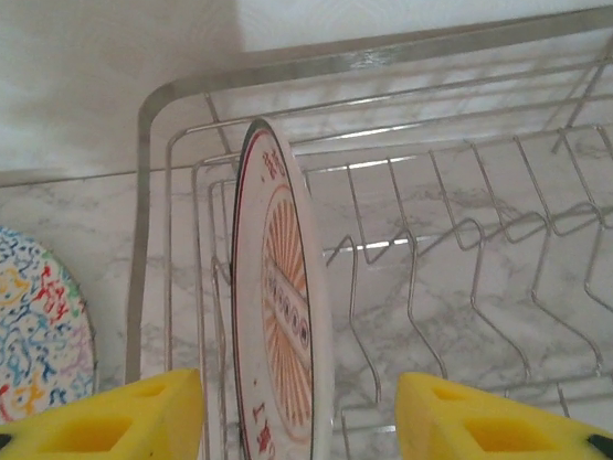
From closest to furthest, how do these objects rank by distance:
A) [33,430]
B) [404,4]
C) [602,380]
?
[33,430] → [404,4] → [602,380]

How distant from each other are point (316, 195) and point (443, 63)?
0.126 m

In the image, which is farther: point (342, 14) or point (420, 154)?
point (420, 154)

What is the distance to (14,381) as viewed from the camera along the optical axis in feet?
0.911

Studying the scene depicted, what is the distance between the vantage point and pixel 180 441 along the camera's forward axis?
0.078 metres

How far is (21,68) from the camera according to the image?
9.25 inches

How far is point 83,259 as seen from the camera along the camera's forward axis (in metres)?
0.324

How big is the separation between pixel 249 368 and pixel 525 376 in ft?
0.561

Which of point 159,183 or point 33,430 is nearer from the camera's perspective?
point 33,430

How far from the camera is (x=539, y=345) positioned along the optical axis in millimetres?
278

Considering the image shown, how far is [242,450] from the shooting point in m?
0.249

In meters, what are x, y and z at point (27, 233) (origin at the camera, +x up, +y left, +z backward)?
(-0.003, 0.220, -0.334)

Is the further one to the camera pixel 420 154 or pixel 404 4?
pixel 420 154

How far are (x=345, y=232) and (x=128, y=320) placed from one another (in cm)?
16.8

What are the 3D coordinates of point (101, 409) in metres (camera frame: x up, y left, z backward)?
(-0.030, 0.034, -0.072)

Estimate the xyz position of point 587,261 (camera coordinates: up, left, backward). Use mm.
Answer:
(-22, -190, -296)

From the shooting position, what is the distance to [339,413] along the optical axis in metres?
0.272

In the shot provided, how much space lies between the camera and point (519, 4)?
22.4cm

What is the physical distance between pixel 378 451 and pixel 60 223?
28.5 cm

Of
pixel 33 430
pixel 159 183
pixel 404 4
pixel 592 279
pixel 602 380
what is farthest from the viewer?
pixel 159 183

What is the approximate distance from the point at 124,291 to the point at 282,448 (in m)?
0.182

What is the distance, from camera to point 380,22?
227mm

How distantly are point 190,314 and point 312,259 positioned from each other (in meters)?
0.203
